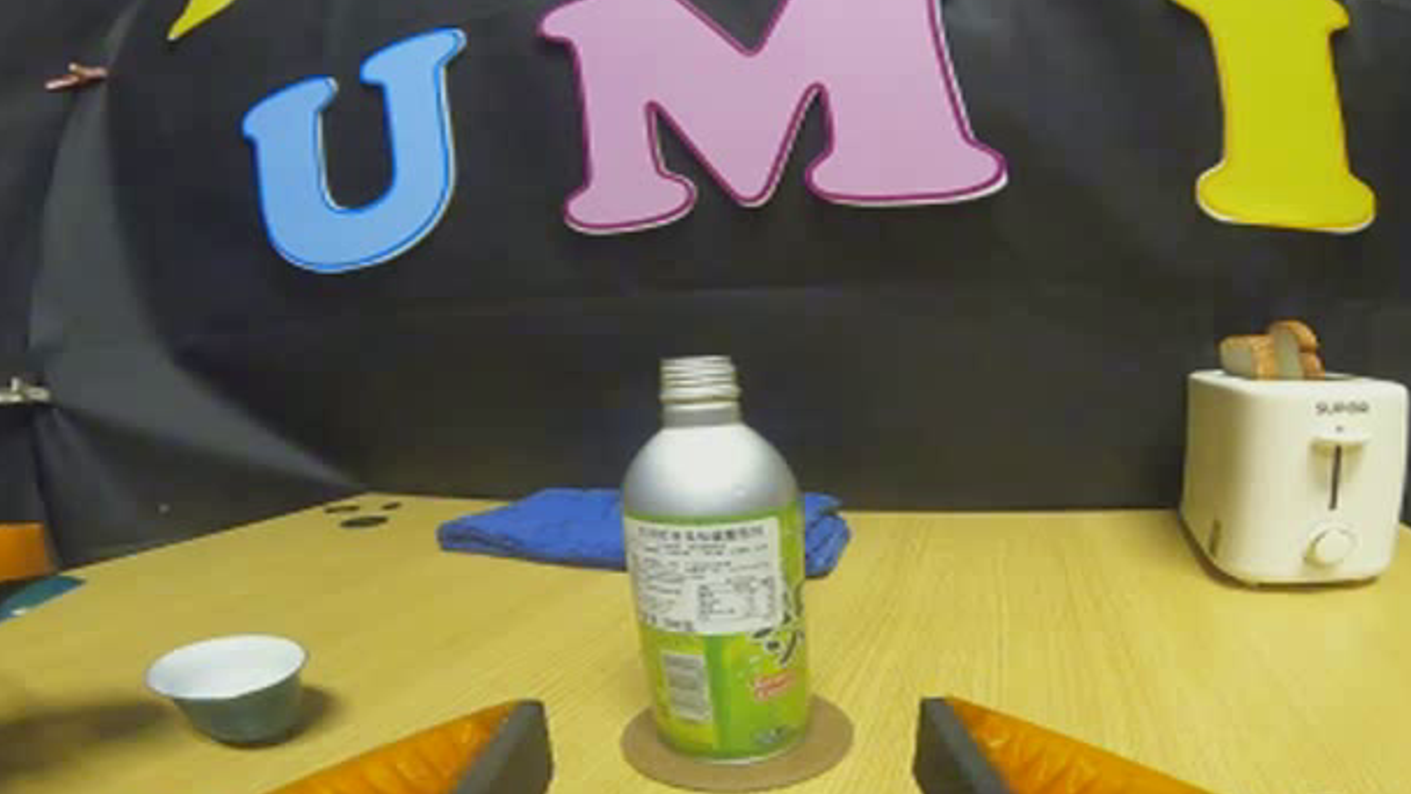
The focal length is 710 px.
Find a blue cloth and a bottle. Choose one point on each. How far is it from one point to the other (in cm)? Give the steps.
Blue cloth: at (560, 528), depth ≈ 55.4 cm
Bottle: at (704, 500), depth ≈ 23.4 cm
Gap in the image plane ≈ 13.3 cm
Depth gap = 55.4 - 23.4 = 32.0 cm
Total distance = √(gap in the image plane² + depth gap²) = √(13.3² + 32.0²) = 34.7 cm
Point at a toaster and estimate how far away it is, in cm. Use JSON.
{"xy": [1293, 442], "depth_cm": 31.5}
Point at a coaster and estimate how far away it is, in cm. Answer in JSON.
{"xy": [829, 737], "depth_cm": 27.1}
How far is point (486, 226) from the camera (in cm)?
60.4
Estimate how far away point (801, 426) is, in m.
0.608
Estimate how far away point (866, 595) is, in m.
0.430
